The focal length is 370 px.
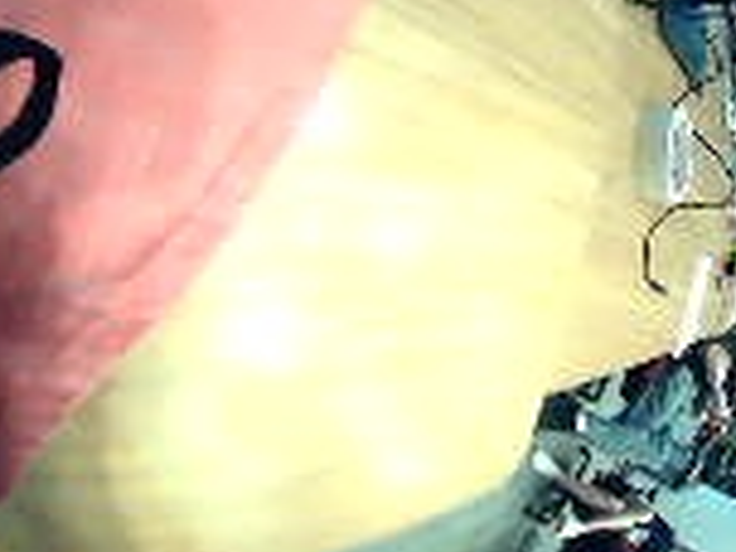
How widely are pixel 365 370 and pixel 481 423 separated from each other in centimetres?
9.7

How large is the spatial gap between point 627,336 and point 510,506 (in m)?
1.99

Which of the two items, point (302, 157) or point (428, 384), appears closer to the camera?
point (302, 157)

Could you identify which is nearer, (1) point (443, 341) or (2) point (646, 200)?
(1) point (443, 341)

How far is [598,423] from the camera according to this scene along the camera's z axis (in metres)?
1.27

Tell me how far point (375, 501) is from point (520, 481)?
216.2 centimetres

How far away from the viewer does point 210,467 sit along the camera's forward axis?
123mm

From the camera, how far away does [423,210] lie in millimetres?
142

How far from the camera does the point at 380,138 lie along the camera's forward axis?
0.12 m

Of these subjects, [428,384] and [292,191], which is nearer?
[292,191]

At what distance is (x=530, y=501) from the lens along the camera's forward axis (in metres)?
1.99

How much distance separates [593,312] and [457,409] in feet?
0.80

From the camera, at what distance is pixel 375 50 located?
0.11 metres

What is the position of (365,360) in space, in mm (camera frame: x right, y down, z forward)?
(-1, 33, 146)

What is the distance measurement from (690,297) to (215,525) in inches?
33.29

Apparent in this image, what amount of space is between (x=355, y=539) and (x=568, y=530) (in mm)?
1959

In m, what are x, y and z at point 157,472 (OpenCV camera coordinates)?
(-0.075, 0.069, 0.113)

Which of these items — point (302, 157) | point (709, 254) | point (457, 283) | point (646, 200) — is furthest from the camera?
point (709, 254)

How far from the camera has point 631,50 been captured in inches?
10.98

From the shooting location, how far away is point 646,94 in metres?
0.31

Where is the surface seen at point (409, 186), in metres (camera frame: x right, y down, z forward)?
(0.015, -0.033, 0.135)

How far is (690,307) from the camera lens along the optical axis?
59.8 cm

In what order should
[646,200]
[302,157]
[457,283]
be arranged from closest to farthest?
[302,157], [457,283], [646,200]
